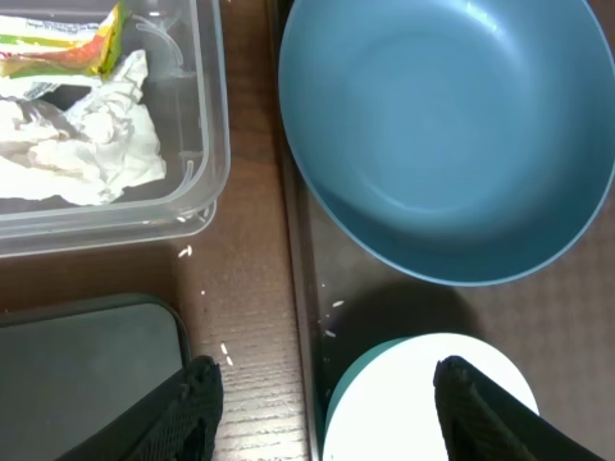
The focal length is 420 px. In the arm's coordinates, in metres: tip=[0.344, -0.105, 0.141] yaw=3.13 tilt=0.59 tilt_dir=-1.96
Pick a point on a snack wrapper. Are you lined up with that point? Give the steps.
Snack wrapper: at (28, 46)
Where the gripper would land: (261, 310)
Error right in the picture ≈ -0.118 m
Error up in the picture ≈ 0.130 m
Picture right, in the arm's axes = (cos(yaw), sin(yaw)) = (cos(3.13), sin(3.13)) = (-1.000, 0.012)
Picture up, in the arm's axes = (-sin(yaw), cos(yaw)) = (-0.012, -1.000)
Move = error right * picture right + error up * picture up = -0.118 * (-1.000, 0.012) + 0.130 * (-0.012, -1.000) = (0.116, -0.131) m
Goal = tip + move = (0.344, -0.105) + (0.116, -0.131) = (0.460, -0.236) m
Distance to move = sqrt(0.116^2 + (-0.131)^2) = 0.175 m
Lined up (within 0.02 m)? 0.175 >= 0.02, so no
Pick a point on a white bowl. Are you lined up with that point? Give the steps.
White bowl: at (392, 407)
Where the gripper would land: (261, 310)
Error right in the picture ≈ 0.071 m
Error up in the picture ≈ -0.051 m
Picture right, in the arm's axes = (cos(yaw), sin(yaw)) = (cos(3.13), sin(3.13)) = (-1.000, 0.012)
Picture up, in the arm's axes = (-sin(yaw), cos(yaw)) = (-0.012, -1.000)
Move = error right * picture right + error up * picture up = 0.071 * (-1.000, 0.012) + (-0.051) * (-0.012, -1.000) = (-0.070, 0.052) m
Goal = tip + move = (0.344, -0.105) + (-0.070, 0.052) = (0.274, -0.053) m
Distance to move = sqrt((-0.070)^2 + 0.052^2) = 0.087 m
Lined up (within 0.02 m)? 0.087 >= 0.02, so no
